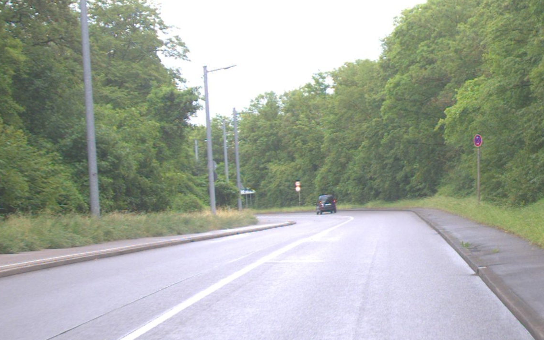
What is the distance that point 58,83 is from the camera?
231 ft

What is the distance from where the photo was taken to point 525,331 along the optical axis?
15.6 m

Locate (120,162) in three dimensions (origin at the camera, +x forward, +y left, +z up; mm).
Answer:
(68705, 6336, 309)

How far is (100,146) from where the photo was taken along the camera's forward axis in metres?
69.1

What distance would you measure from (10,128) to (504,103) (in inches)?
997

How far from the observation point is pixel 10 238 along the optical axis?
37079 mm

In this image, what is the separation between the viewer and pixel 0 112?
59.4m

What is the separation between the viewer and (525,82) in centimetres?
6681

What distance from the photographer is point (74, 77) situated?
71.5 m

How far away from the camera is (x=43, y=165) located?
60.0 metres

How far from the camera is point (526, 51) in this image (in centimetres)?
6685

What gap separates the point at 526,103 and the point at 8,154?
28141mm

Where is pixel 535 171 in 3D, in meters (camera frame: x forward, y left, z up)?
(64.76, -10.41, -0.05)

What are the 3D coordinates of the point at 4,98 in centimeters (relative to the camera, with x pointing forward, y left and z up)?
(6711, 1090, 289)
